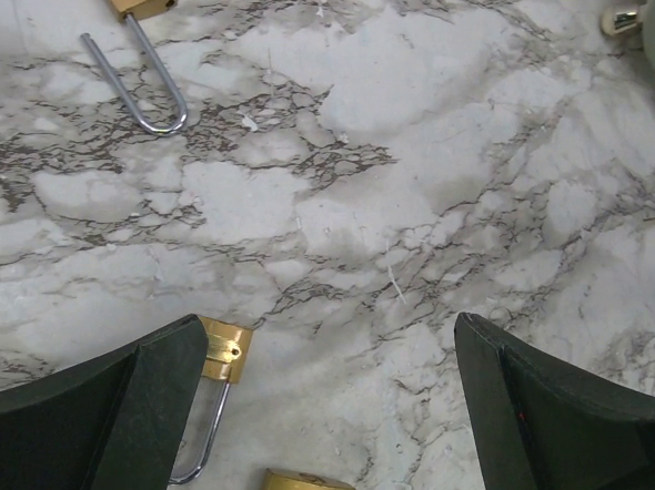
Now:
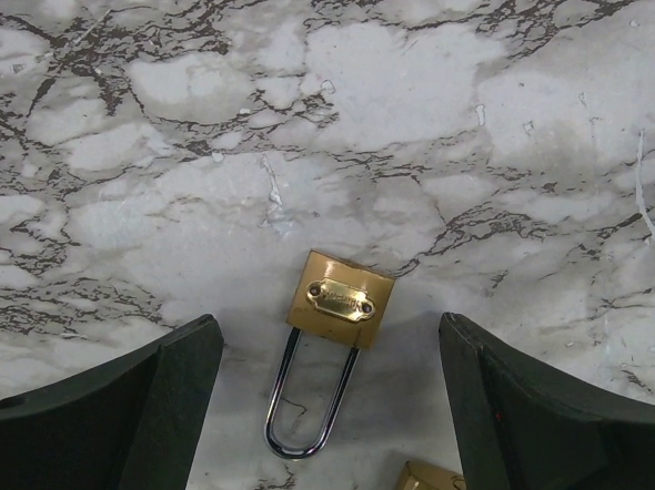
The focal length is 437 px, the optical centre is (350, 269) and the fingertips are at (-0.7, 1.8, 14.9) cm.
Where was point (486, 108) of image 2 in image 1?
[301, 219]
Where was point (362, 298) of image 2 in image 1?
[232, 345]
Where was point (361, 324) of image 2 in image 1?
[232, 364]
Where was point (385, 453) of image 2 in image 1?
[249, 468]
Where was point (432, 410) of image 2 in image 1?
[279, 428]
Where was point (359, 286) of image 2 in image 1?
[230, 337]
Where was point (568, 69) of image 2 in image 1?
[346, 198]
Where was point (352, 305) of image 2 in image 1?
[226, 350]
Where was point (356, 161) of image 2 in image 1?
[220, 251]
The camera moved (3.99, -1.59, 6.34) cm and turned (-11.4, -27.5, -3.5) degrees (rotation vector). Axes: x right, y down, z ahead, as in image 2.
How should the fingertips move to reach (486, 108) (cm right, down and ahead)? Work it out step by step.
In image 1: (301, 219)
Lens distortion: small
With the camera's turn undone = (301, 219) rotated by (11.4, 27.5, 3.5) degrees = (529, 123)
Shift in x = 529 − 486 = 43 px
Pixels from centre = 529 − 350 = 179 px
Depth = (focal length × move right − pixels from centre × move ahead) ÷ shift = (437 × 3.99 − 179 × 6.34) ÷ 43 = (1743.63 − 1134.86) ÷ 43 = 608.77 ÷ 43 = 14.2 cm
Right of the camera = (x − centre x) × depth ÷ focal length = (486 − 350) × 14.2 ÷ 437 = 4.4 cm
Down from the camera = (y − centre y) × depth ÷ focal length = (108 − 269) × 14.2 ÷ 437 = -5.2 cm
From the fingertips = (right, down, depth) − fingertips = (4.4, -5.2, 14.2) − (-0.7, 1.8, 14.9) = (5.1, -7.0, -0.7) cm
Would closing now pinch that exact spot? no
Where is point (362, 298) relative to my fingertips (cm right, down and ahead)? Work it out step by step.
In image 1: (232, 345)
Lens distortion: small
With the camera's turn undone = (232, 345) rotated by (11.4, 27.5, 3.5) degrees = (445, 255)
Shift in x = 445 − 362 = 83 px
Pixels from centre = 445 − 350 = 95 px
Depth = (focal length × move right − pixels from centre × move ahead) ÷ shift = (437 × 3.99 − 95 × 6.34) ÷ 83 = (1743.63 − 602.3) ÷ 83 = 1141.33 ÷ 83 = 13.8 cm
Right of the camera = (x − centre x) × depth ÷ focal length = (362 − 350) × 13.8 ÷ 437 = 0.4 cm
Down from the camera = (y − centre y) × depth ÷ focal length = (298 − 269) × 13.8 ÷ 437 = 0.9 cm
From the fingertips = (right, down, depth) − fingertips = (0.4, 0.9, 13.8) − (-0.7, 1.8, 14.9) = (1.1, -0.9, -1.1) cm
Would closing now pinch that exact spot? maybe
